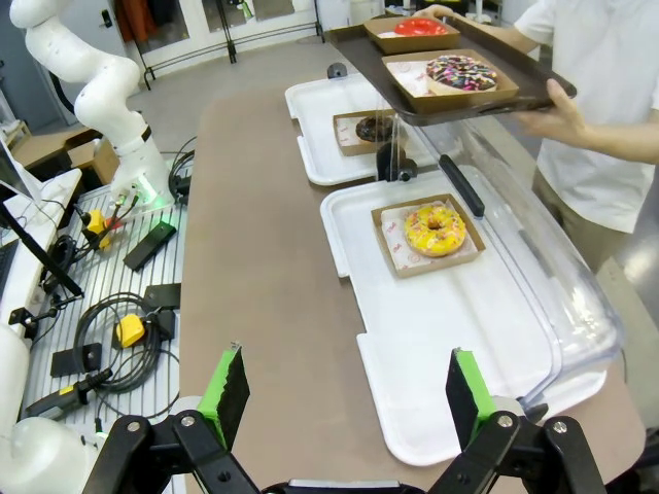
checking depth order, the surface at (590, 440) or the surface at (420, 163) nearer the camera?
Options: the surface at (420, 163) | the surface at (590, 440)
the surface at (590, 440)
For this photo, is the surface at (149, 48) or the surface at (223, 207) closer to the camera?
Options: the surface at (223, 207) | the surface at (149, 48)
the surface at (223, 207)
In this picture, how far from the camera is the surface at (363, 221)?
Options: 62.0 centimetres | 104.0 centimetres
62.0 centimetres
What's the range from the camera to the surface at (380, 217)?
Options: 60.2 centimetres | 39.0 centimetres
60.2 centimetres
Tell me the distance from the viewpoint to the surface at (200, 296).
Options: 276.7 centimetres | 164.0 centimetres | 97.2 centimetres | 57.6 centimetres
57.6 centimetres
